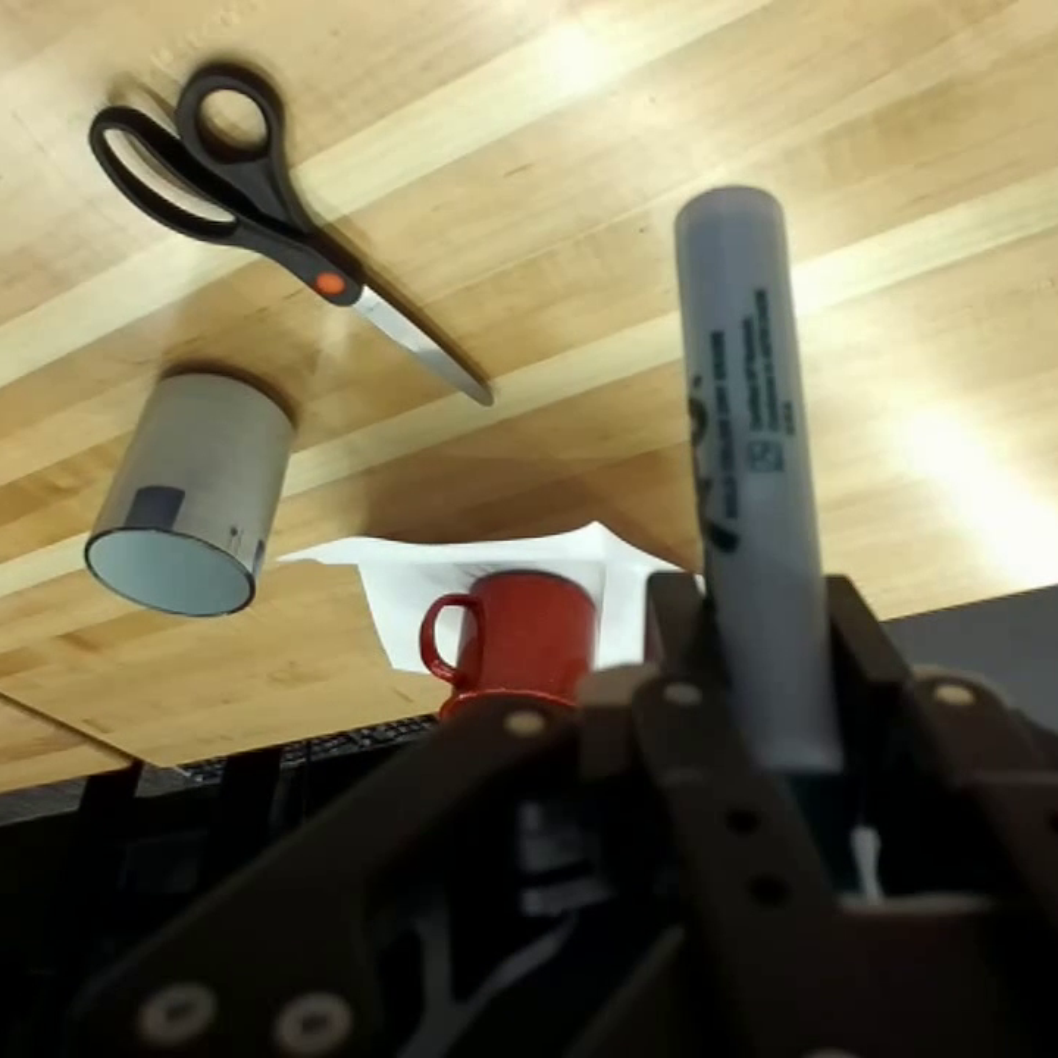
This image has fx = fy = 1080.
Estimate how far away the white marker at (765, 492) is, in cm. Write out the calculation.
Real span ≈ 1.7 cm
Endpoints: (698, 500), (813, 487)
Span in pixels = sqrt((813 - 698)^2 + (500 - 487)^2) = 116 px
Depth = focal length * real span / span in pixels = 1080 * 1.7 / 116 = 15.8 cm
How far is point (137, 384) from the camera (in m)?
0.510
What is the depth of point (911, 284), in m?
0.429
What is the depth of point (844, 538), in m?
0.579
